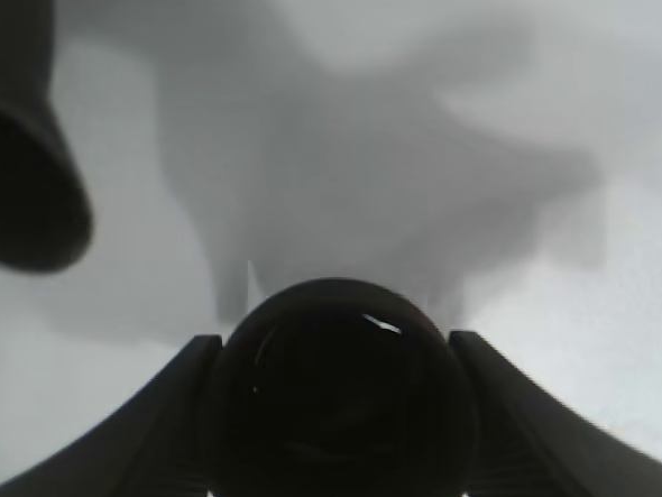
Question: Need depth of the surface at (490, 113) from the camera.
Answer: 12.7 cm

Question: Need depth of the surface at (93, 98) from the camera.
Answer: 13.2 cm

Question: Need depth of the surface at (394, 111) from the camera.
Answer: 12.9 cm

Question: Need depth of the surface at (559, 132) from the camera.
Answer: 12.7 cm

